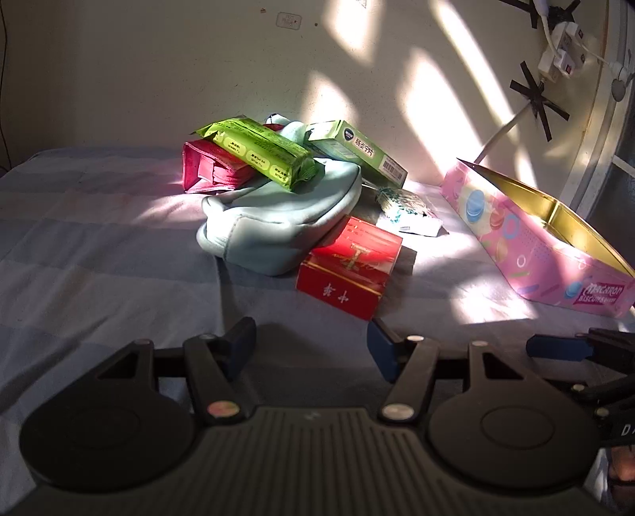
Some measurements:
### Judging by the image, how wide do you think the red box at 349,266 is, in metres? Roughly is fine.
Probably around 0.05 m.

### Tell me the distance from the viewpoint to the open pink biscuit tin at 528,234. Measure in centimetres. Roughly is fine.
Maybe 24 cm.

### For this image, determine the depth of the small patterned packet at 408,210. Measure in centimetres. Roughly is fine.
About 29 cm from the camera.

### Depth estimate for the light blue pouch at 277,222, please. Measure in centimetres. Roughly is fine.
19 cm or so.

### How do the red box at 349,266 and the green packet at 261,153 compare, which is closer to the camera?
It's the red box.

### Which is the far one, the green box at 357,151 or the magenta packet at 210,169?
That would be the green box.

